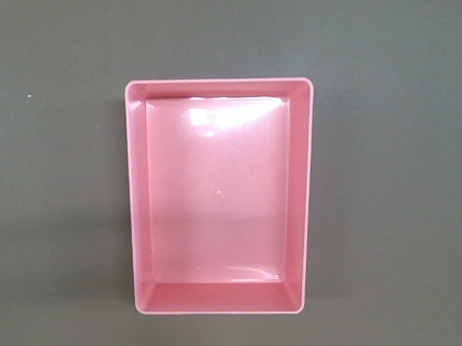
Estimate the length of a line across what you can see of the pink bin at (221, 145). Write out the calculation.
True size ≈ 24.6 cm
Edge pixels: (131, 195), (307, 195)
Apparent size = 307 - 131 = 176 px
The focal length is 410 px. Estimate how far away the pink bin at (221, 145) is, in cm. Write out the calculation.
Distance from the camera = focal length × true size / apparent size = 410 × 24.6 / 176 = 57.3 cm
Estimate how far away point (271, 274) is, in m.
0.668
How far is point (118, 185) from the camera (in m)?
0.643
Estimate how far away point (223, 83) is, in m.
0.524
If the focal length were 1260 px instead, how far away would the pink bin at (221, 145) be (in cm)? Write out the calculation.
Distance from the camera = focal length × true size / apparent size = 1260 × 24.6 / 176 = 176.1 cm
